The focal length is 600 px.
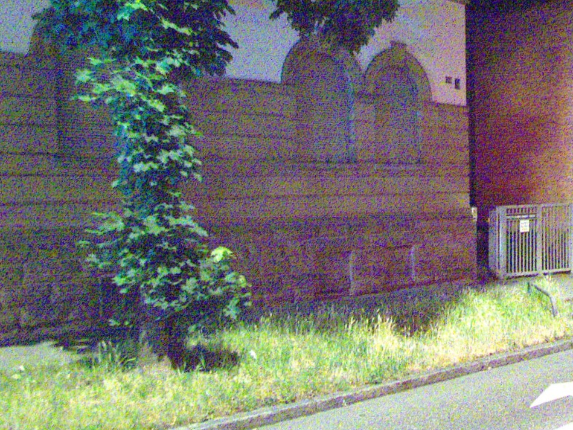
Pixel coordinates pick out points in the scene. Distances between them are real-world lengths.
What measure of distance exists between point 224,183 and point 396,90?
12.2 feet

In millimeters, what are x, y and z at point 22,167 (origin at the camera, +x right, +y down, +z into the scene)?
(-2870, -503, 7147)

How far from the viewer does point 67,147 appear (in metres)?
7.58

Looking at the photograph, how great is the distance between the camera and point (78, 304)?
24.3 ft

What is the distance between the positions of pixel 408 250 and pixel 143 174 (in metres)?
6.34

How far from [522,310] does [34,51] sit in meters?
6.46

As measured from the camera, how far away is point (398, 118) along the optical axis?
10.4 metres

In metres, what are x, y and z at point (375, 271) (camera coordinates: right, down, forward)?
(1.48, 0.90, 9.80)

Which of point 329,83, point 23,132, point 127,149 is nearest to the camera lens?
point 127,149

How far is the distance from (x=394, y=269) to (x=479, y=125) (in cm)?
824

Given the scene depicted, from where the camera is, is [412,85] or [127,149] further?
[412,85]

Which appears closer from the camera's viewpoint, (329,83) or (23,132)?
(23,132)

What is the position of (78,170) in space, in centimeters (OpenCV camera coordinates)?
(-239, -50, 748)

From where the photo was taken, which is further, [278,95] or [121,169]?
[278,95]

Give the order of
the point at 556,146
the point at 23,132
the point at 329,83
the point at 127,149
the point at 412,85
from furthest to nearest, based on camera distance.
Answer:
the point at 556,146, the point at 412,85, the point at 329,83, the point at 23,132, the point at 127,149

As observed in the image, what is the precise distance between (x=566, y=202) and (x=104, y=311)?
10.2 metres

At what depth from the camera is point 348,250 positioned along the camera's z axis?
9.64 meters

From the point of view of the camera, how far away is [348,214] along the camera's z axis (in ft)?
31.4

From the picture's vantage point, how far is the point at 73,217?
744 centimetres

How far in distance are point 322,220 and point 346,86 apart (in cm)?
219

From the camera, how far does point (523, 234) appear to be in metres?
12.1

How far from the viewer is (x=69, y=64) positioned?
24.9 ft

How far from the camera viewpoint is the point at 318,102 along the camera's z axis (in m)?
9.42
